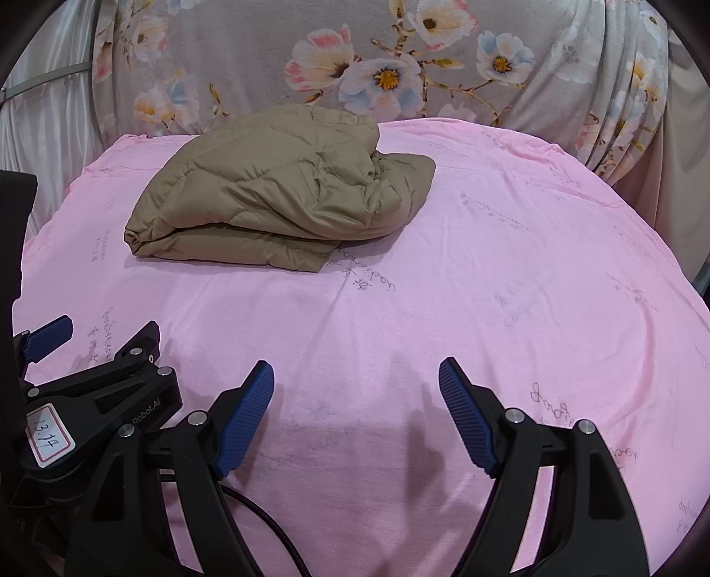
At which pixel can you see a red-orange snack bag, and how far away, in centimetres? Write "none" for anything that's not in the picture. none
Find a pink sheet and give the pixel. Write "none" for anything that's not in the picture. <488, 284>
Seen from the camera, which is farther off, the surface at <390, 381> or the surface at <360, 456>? the surface at <390, 381>
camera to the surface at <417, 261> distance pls 22.9 centimeters
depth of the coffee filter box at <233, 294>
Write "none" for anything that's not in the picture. none
